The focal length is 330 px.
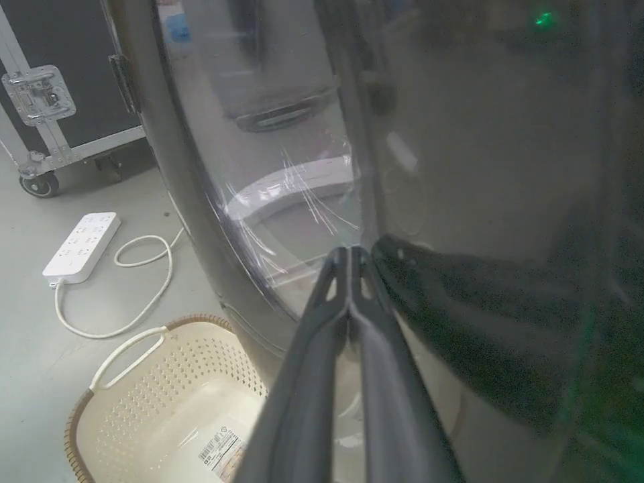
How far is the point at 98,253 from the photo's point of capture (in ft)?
2.768

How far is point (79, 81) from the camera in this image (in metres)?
0.855

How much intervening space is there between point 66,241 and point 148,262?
9.02 inches

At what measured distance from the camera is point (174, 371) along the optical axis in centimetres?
53.5

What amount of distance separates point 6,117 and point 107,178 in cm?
36.6

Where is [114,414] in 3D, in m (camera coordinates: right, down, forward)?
(-0.290, 0.241, 0.463)

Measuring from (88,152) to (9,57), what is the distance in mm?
277

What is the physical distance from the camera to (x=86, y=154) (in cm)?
94.7

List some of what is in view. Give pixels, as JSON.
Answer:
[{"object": "door", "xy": [503, 201]}]

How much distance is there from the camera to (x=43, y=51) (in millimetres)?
768

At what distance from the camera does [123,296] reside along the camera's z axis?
74.8cm

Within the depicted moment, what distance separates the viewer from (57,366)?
625mm

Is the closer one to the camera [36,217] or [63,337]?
[63,337]

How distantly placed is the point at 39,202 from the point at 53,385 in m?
0.716

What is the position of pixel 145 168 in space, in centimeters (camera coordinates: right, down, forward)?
(-63.1, -26.4, 119.8)

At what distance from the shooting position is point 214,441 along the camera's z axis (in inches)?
20.19

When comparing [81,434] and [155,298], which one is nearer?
[81,434]
